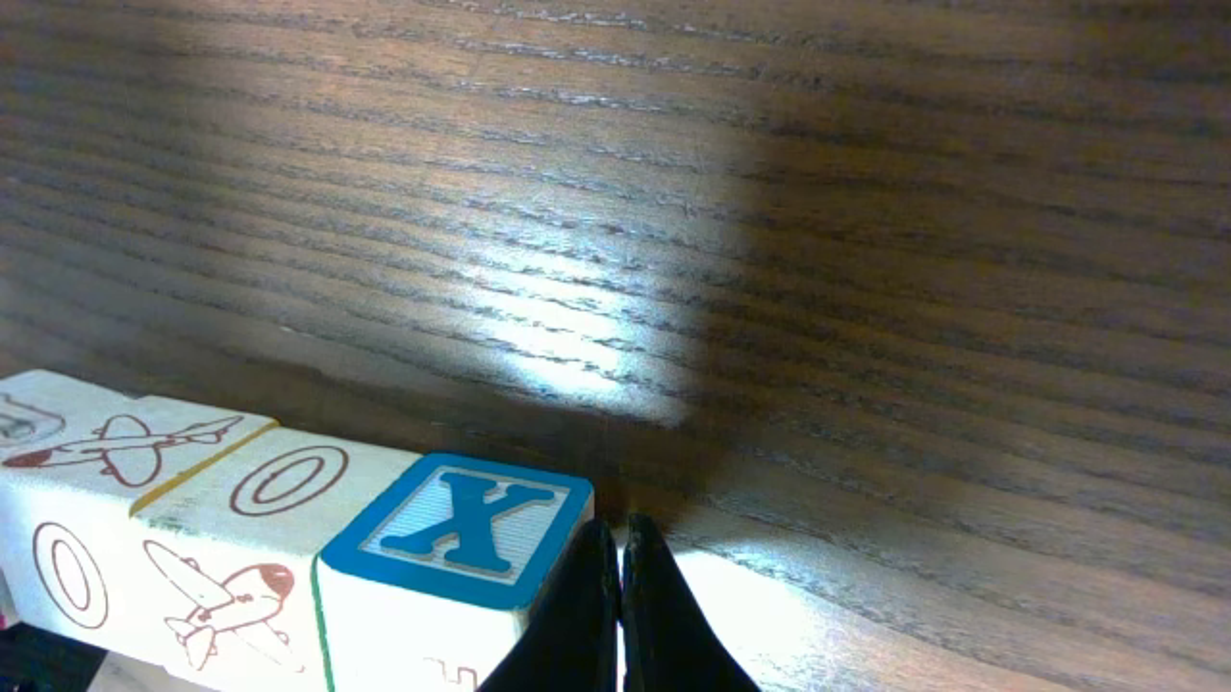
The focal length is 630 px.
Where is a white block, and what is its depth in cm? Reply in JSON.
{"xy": [91, 469], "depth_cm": 9.8}
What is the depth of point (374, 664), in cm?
8.5
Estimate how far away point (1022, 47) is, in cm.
6.7
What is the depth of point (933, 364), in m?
0.080
